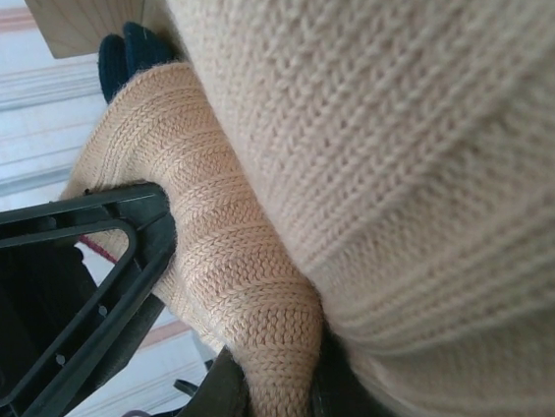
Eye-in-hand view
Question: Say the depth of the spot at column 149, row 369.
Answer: 65.5 cm.

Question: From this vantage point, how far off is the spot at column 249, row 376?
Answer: 6.8 cm.

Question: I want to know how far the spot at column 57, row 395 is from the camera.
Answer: 9.7 cm.

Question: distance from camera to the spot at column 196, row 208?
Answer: 8.2 cm.

